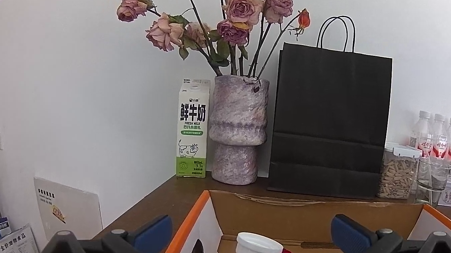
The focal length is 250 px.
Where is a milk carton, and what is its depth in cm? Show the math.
Location: (192, 128)
Edge pixels: (190, 176), (195, 79)
Span in the image = √((195 − 190)² + (176 − 79)²) = 97 px
True span ≈ 23.3 cm
Depth = focal length × true span / span in the image = 250 × 23.3 / 97 = 60.1 cm
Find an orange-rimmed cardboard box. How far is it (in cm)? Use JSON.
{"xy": [287, 212], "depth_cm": 32.2}
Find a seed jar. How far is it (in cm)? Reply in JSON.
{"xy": [396, 172], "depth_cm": 51.9}
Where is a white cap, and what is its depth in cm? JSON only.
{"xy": [259, 248], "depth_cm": 19.6}
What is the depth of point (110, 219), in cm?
76.9
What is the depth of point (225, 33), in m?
0.42
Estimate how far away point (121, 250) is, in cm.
7.6
